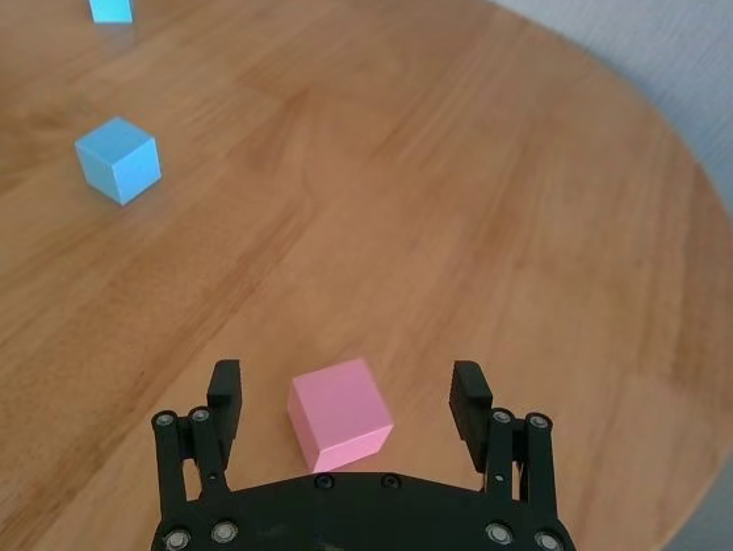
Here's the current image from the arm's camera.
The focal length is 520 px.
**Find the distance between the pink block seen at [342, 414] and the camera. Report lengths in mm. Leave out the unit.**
194

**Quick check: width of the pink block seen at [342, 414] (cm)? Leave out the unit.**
3.9

